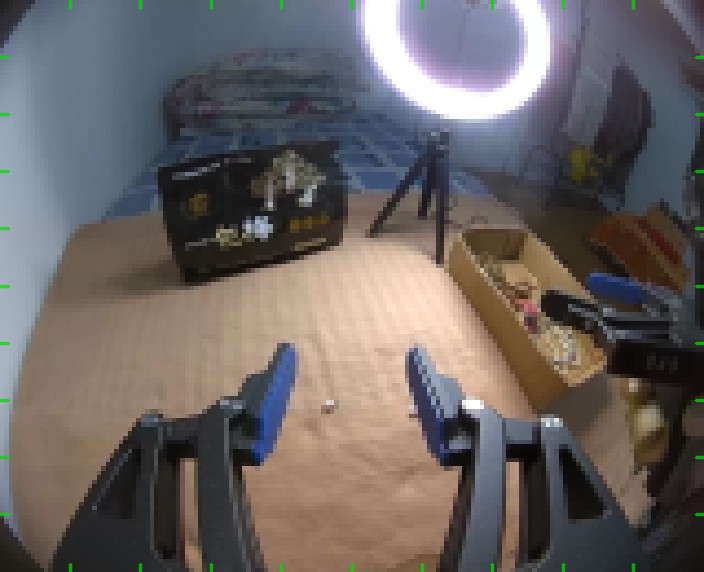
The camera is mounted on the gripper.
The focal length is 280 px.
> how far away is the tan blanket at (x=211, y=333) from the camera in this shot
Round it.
28 cm
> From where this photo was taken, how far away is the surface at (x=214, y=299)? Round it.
31 cm
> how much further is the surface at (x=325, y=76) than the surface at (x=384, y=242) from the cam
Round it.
37 cm
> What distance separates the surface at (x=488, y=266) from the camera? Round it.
40 cm
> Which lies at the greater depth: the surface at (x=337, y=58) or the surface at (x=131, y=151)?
The surface at (x=337, y=58)
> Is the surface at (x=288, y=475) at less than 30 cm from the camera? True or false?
True
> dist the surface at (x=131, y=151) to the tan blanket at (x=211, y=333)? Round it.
69 cm
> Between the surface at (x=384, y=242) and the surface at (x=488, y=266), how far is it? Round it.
17 cm
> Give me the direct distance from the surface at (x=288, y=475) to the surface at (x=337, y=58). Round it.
117 cm
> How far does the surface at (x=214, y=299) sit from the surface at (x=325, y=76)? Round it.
93 cm
